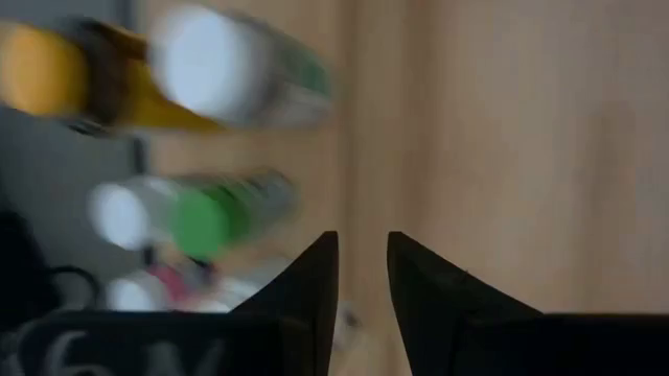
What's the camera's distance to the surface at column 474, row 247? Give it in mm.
~287 millimetres

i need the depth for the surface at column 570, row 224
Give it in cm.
~26.2 centimetres

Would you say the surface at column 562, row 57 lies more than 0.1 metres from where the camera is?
yes

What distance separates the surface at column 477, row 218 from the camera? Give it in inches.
~11.2 inches

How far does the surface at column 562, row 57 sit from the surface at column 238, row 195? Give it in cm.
~25.4 centimetres

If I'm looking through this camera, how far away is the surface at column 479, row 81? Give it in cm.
~26.8 centimetres

